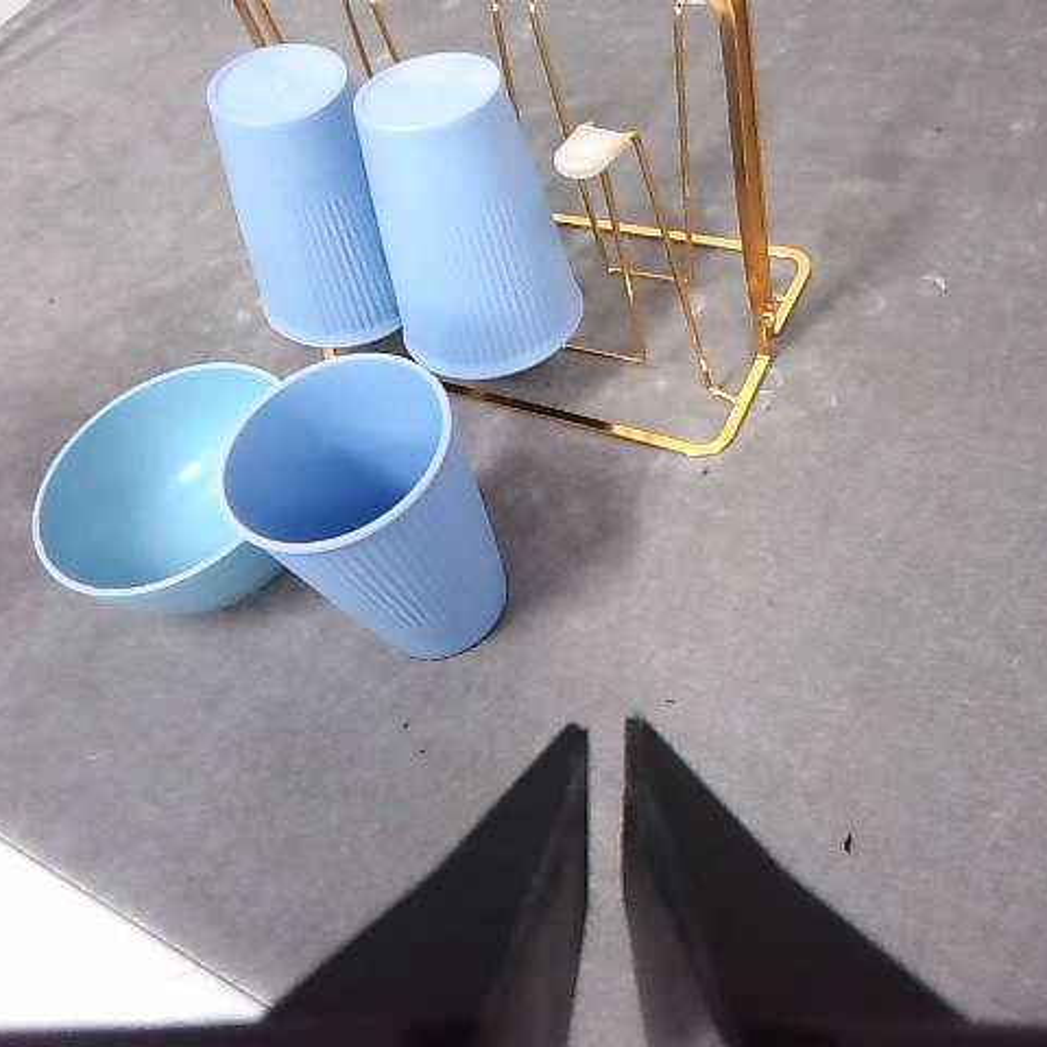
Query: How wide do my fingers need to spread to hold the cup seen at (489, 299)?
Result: about 6.6 cm
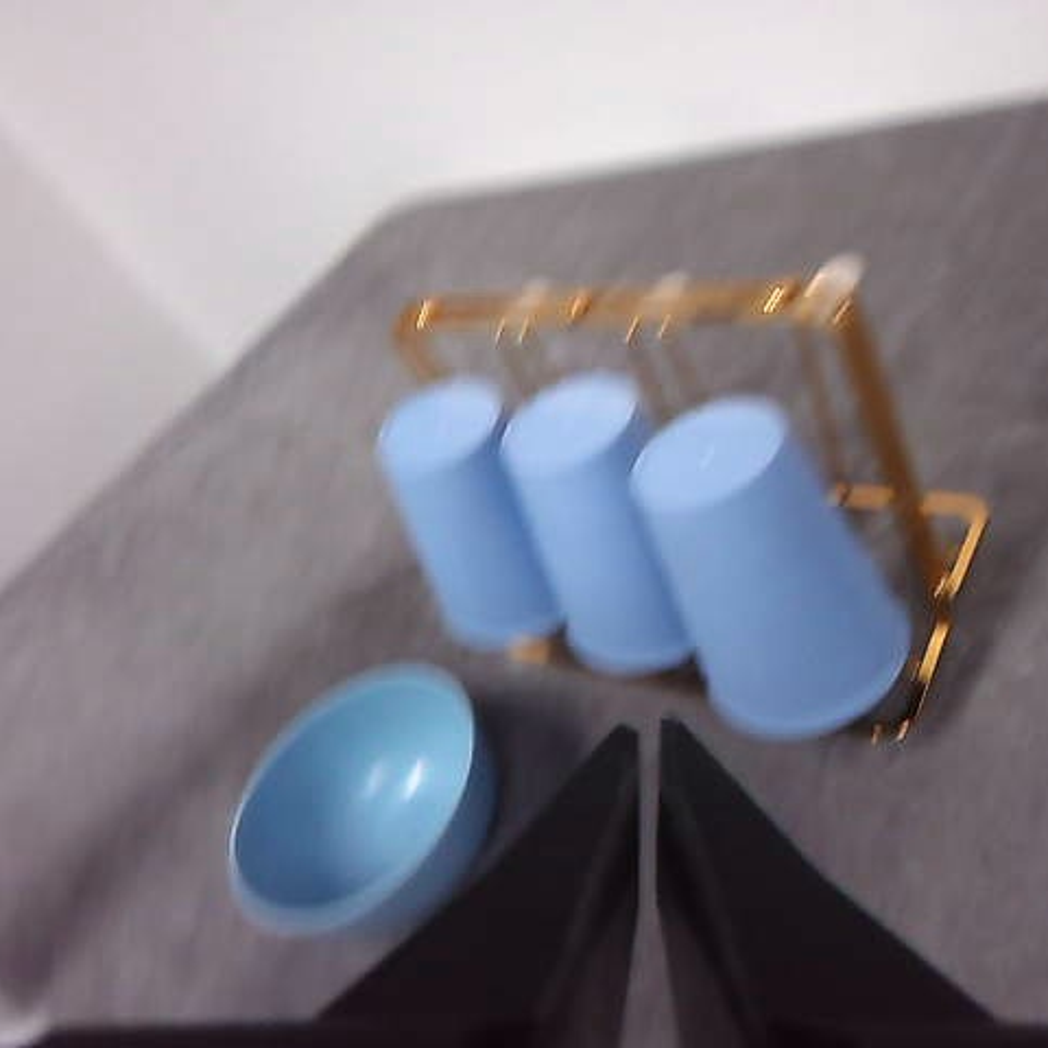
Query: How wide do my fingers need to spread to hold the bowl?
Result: about 11.8 cm
